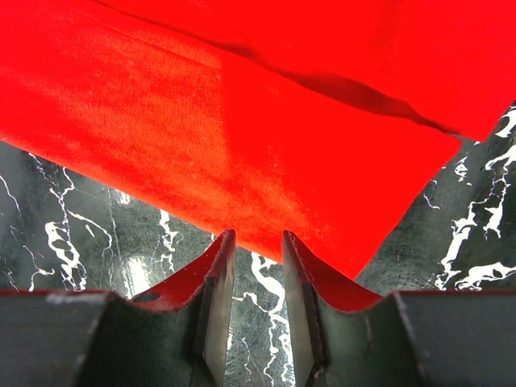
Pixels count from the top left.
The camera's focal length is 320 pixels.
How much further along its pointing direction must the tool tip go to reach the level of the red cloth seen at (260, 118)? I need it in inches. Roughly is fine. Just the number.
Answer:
3
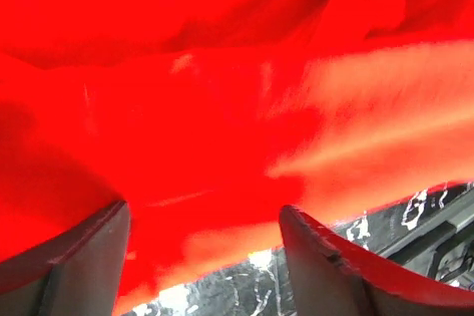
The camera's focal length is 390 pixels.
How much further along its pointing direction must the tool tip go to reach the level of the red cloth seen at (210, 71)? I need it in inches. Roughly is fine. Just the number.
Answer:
1
